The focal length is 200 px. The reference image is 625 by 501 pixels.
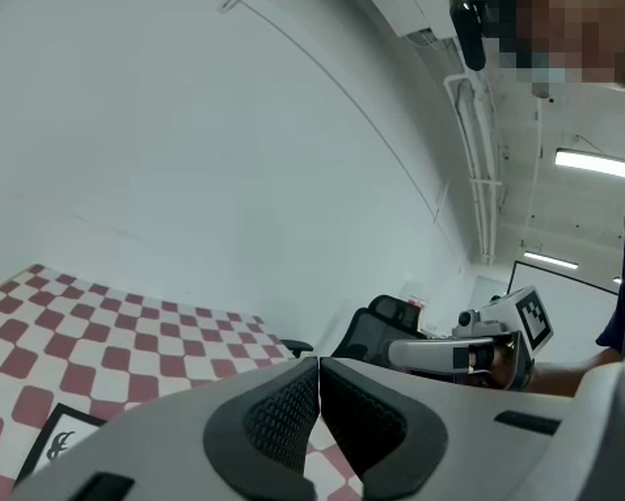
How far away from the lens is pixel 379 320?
1171mm

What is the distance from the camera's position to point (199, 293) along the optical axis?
76.9 centimetres

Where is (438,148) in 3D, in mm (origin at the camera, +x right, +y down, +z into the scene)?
(1347, -1109, 1802)

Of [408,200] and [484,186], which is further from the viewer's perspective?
[484,186]

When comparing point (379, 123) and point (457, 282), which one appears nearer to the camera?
point (379, 123)

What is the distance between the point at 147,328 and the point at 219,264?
1.271 feet

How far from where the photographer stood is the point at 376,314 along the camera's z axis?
120.8 centimetres

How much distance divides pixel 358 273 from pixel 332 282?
0.833 feet

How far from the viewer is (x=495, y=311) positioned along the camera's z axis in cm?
16.7

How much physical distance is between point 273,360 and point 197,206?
63.7cm

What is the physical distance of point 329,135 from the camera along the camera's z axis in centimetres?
101.3

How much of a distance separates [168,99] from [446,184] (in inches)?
103.87

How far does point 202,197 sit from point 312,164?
0.562 meters

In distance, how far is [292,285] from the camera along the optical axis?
3.469 feet

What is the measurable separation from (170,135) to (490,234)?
3.967m

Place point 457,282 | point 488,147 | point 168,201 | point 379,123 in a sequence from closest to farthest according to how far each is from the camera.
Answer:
point 168,201 → point 379,123 → point 488,147 → point 457,282

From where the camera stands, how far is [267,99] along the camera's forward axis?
77.4 centimetres

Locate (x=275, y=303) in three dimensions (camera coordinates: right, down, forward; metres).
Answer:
(-0.194, 0.279, 1.011)

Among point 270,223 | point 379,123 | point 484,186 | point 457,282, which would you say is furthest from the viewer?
point 457,282

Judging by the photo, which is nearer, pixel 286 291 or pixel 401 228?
pixel 286 291

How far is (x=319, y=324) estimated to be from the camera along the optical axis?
123.7 cm

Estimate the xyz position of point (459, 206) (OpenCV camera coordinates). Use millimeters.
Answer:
(2148, -664, 2491)

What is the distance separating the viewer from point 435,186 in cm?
190.9
